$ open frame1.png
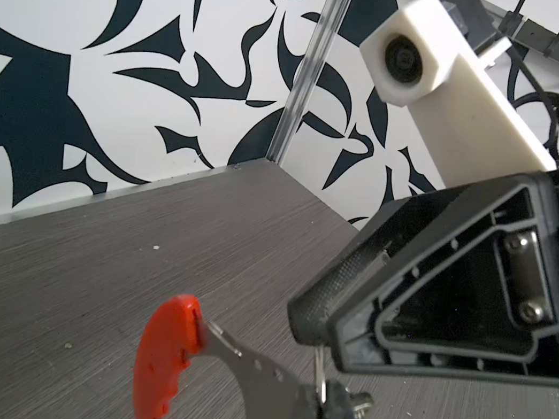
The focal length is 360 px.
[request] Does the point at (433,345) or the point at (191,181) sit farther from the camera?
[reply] The point at (191,181).
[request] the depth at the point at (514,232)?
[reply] About 11.2 cm.
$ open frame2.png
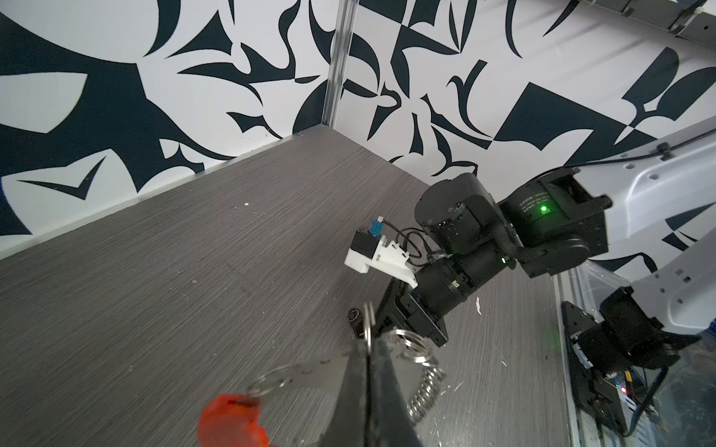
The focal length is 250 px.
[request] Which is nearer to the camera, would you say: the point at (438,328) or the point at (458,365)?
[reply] The point at (438,328).
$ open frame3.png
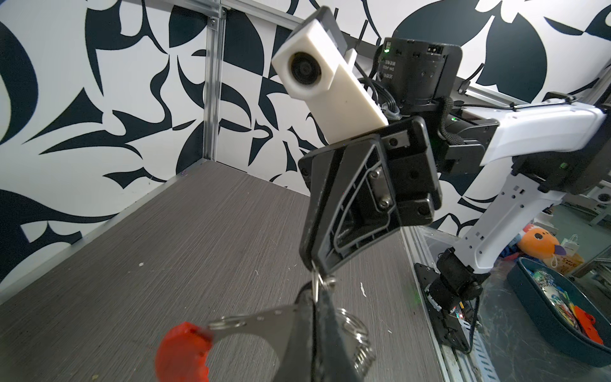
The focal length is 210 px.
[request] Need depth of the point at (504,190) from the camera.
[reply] About 39.7 cm.
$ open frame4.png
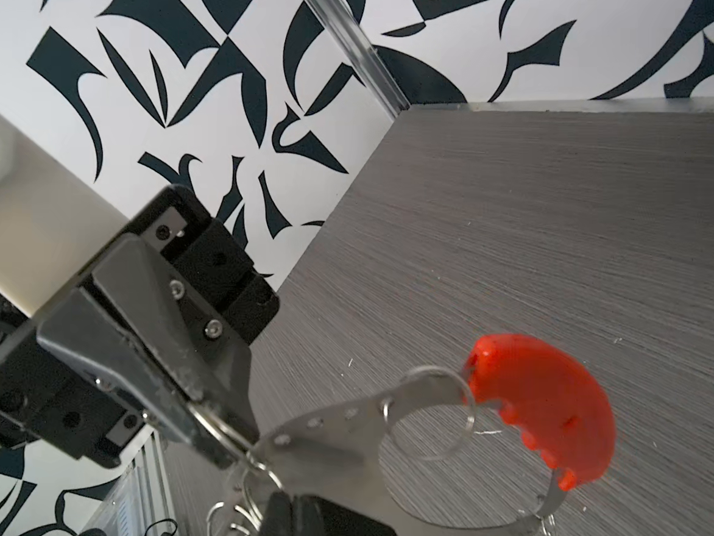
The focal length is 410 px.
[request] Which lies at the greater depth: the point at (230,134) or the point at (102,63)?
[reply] The point at (230,134).
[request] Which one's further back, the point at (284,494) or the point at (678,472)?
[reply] The point at (678,472).
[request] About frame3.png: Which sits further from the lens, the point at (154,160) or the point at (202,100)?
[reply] The point at (202,100).
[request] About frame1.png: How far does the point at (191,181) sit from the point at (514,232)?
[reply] About 59.7 cm.
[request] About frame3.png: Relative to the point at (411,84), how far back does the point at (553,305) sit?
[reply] About 35.2 cm.
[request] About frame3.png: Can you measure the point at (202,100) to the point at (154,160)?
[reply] About 23.2 cm.
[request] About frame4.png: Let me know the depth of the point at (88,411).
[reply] About 14.1 cm.
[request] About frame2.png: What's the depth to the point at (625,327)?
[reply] About 36.8 cm.
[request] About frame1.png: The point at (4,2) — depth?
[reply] About 36.9 cm.
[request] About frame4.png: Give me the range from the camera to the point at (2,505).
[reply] About 60.8 cm.
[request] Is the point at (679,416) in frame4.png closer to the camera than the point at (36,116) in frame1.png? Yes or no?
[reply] Yes.
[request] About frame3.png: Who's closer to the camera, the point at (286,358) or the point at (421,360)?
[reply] The point at (286,358).
